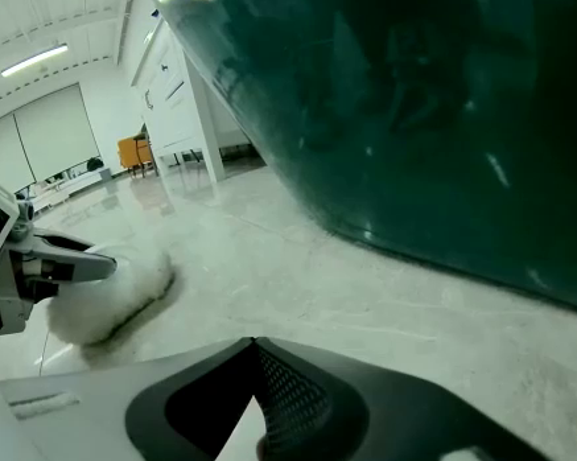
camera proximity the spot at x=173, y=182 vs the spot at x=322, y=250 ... The spot at x=322, y=250
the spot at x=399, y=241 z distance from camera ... 21.4 cm
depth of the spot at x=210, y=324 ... 18.2 cm
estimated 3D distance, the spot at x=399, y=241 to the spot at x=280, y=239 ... 16.7 cm
